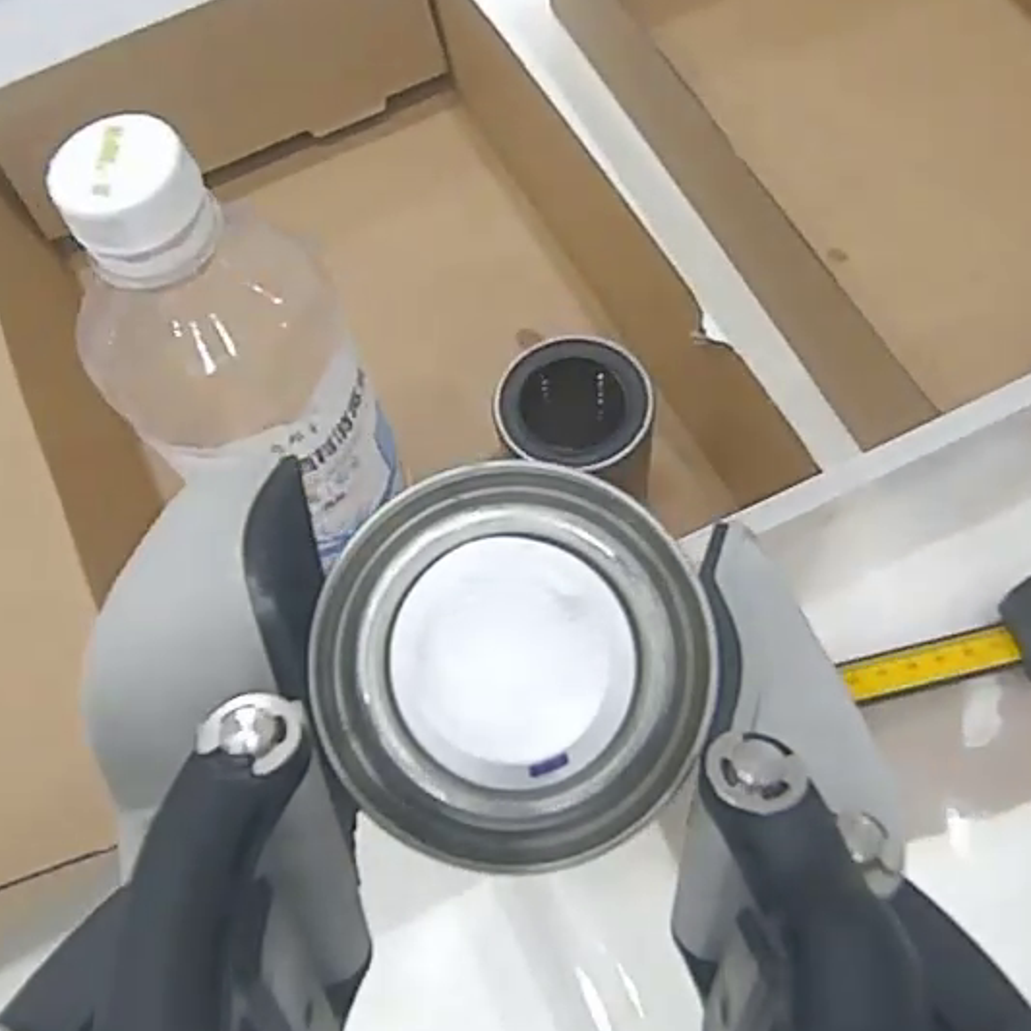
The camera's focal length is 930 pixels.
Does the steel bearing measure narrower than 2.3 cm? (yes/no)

No.

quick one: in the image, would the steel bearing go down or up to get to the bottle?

up

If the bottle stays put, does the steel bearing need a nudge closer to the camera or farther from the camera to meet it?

farther

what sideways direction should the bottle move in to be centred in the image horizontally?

right

